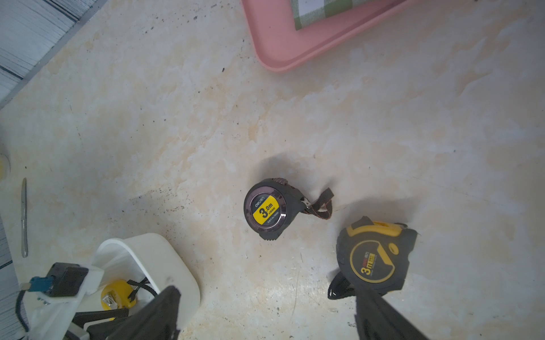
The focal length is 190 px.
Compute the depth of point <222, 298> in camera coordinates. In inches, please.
11.1
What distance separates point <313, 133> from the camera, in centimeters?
21.8
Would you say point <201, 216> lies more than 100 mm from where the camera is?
Yes
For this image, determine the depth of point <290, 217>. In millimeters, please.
198
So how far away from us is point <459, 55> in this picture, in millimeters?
170
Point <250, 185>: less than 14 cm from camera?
No
